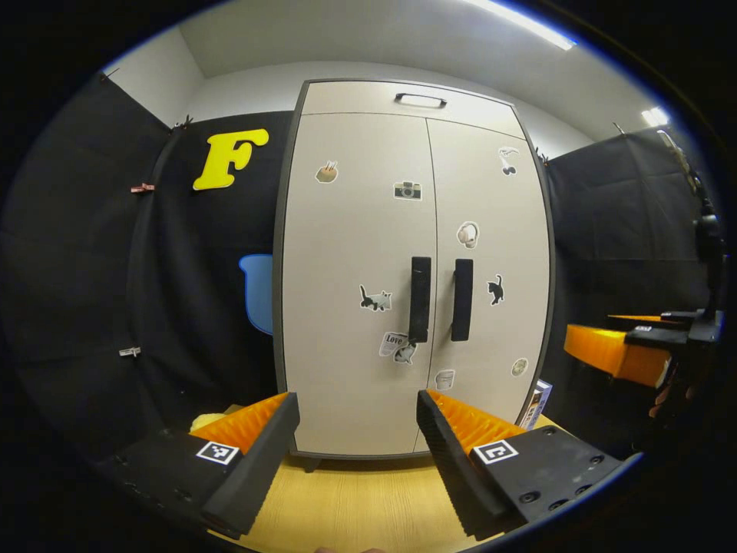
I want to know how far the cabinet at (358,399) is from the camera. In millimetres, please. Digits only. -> 410
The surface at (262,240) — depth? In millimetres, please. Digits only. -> 829
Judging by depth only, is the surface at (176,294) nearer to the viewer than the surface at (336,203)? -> No
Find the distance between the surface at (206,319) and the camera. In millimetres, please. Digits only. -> 783
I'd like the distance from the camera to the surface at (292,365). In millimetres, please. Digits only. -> 399
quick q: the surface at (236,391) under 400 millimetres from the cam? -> No
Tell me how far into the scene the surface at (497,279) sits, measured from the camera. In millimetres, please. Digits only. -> 416
